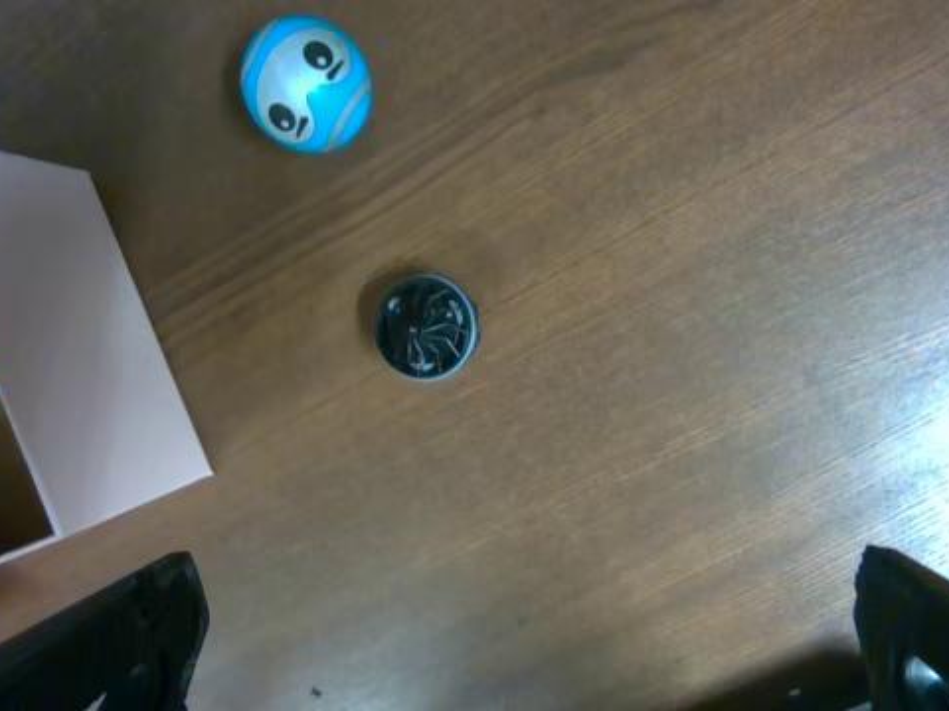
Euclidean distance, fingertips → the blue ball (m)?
approximately 0.260 m
